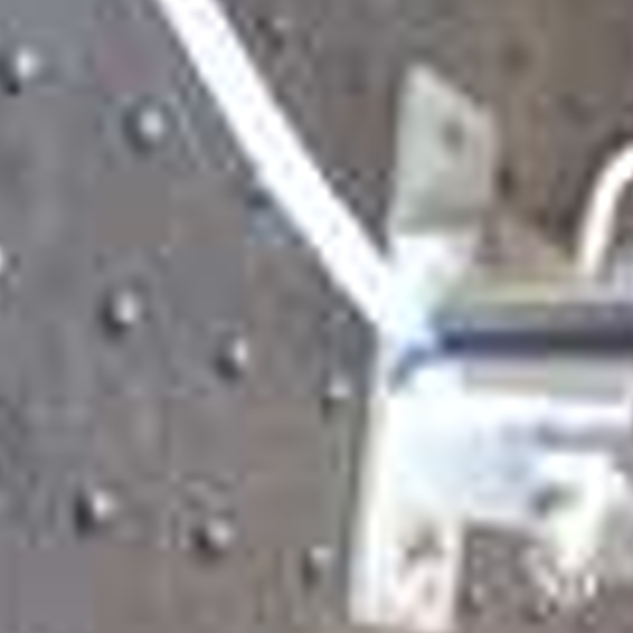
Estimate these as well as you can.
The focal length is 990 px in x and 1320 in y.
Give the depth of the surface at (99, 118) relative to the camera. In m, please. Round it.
around 0.16 m
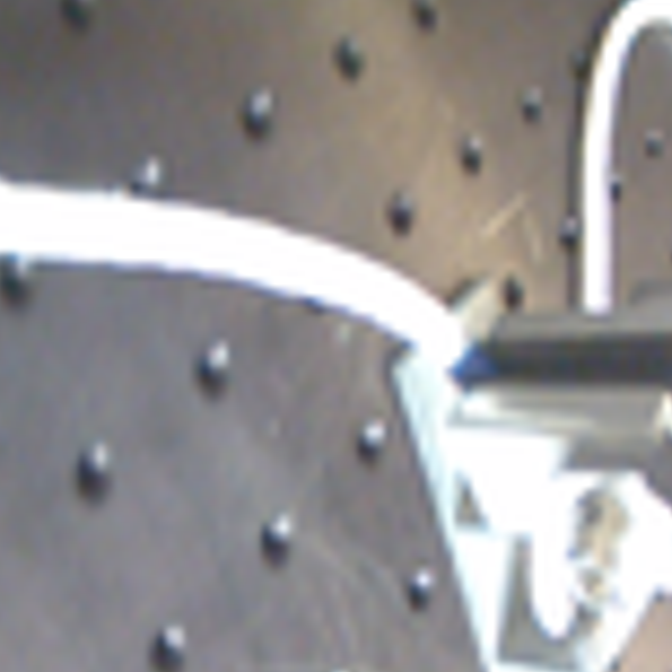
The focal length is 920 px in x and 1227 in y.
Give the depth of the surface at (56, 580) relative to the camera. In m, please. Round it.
around 0.13 m
